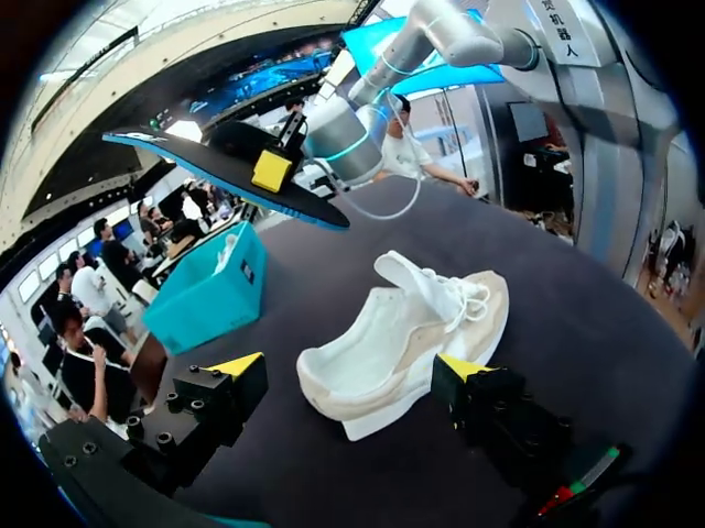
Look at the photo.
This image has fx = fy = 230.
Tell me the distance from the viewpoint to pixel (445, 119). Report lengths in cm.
297.4 centimeters.
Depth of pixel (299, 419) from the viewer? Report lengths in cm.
26.1 centimeters.
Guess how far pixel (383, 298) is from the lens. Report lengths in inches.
9.7 inches.
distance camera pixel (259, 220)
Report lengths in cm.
244.4 centimeters.
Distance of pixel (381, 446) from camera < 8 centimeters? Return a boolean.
False
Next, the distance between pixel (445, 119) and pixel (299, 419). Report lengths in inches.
161.6 inches.
